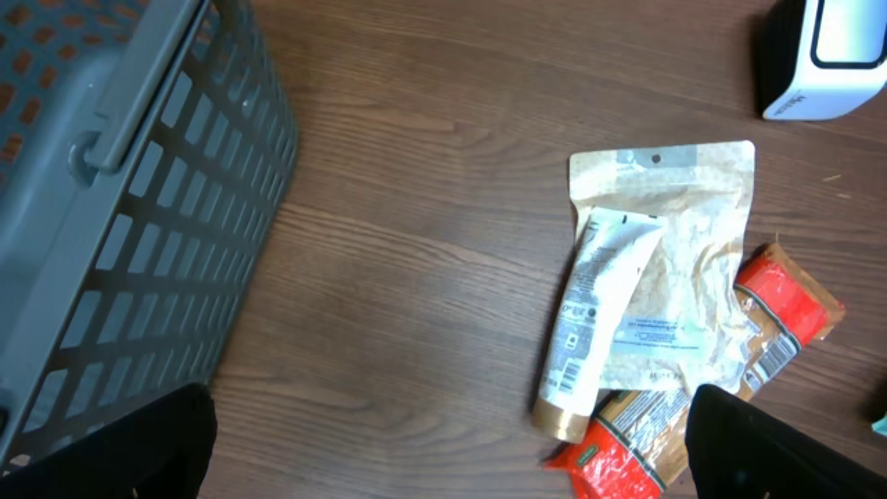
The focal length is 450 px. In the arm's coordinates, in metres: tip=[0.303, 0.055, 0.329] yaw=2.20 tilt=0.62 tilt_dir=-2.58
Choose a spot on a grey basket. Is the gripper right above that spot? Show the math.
Grey basket: at (148, 122)
Going straight down, the gripper lands at: (427, 342)
Error right in the image: about -0.119 m
Error up in the image: about 0.099 m
Image right, in the arm's axes = (cos(yaw), sin(yaw)) = (cos(2.20), sin(2.20)) = (-0.589, 0.808)
Image up, in the arm's axes = (-sin(yaw), cos(yaw)) = (-0.808, -0.589)
Move = error right * image right + error up * image up = -0.119 * (-0.589, 0.808) + 0.099 * (-0.808, -0.589) = (-0.010, -0.154) m
Goal = tip + move = (0.303, 0.055) + (-0.010, -0.154) = (0.293, -0.099) m
Length of the move = sqrt((-0.010)^2 + (-0.154)^2) = 0.154 m
Lined up (within 0.02 m)? 0.154 >= 0.02, so no
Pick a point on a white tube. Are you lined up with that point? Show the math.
White tube: at (620, 237)
Going straight down, the gripper lands at: (427, 342)
Error right in the image: about 0.173 m
Error up in the image: about 0.097 m
Image right, in the arm's axes = (cos(yaw), sin(yaw)) = (cos(2.20), sin(2.20)) = (-0.589, 0.808)
Image up, in the arm's axes = (-sin(yaw), cos(yaw)) = (-0.808, -0.589)
Move = error right * image right + error up * image up = 0.173 * (-0.589, 0.808) + 0.097 * (-0.808, -0.589) = (-0.180, 0.083) m
Goal = tip + move = (0.303, 0.055) + (-0.180, 0.083) = (0.123, 0.138) m
Length of the move = sqrt((-0.180)^2 + 0.083^2) = 0.198 m
Lined up (within 0.02 m)? 0.198 >= 0.02, so no
